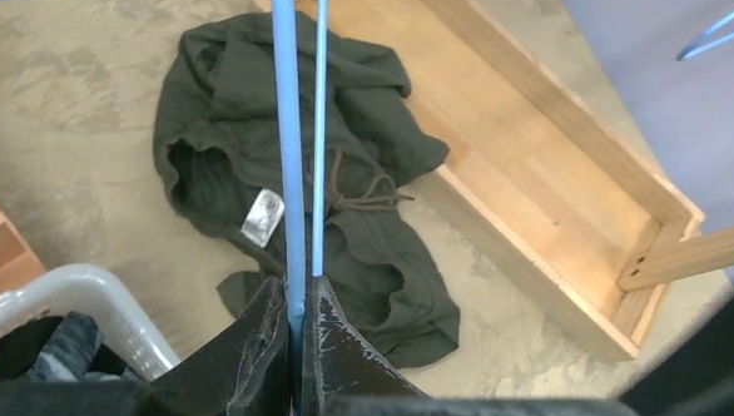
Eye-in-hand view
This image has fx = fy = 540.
Camera distance of the surface at (682,374)? In cm, please. Reply in plain English. Somewhere near 14.7 centimetres.
Camera distance of the surface at (110,135)? In cm, please. Reply in plain English. Somewhere near 52.3 centimetres.
Camera distance of the surface at (507,389)? In cm, please. Reply in plain English. Somewhere near 59.1 centimetres.
Camera distance of the surface at (9,45)? In cm, please. Reply in plain English. Somewhere near 51.4 centimetres.
Camera distance of the surface at (113,80)? In cm, please. Reply in plain English. Somewhere near 54.1 centimetres.
Camera distance of the surface at (680,109)? In cm, please. Reply in plain English. Somewhere near 77.3 centimetres.
Need depth of the surface at (535,392) from the camera. In cm, please. Reply in plain English. Looks like 60.2 centimetres.
dist the surface at (535,392) to the surface at (682,374)? In cm, please. Reply in plain English. roughly 49.2 centimetres
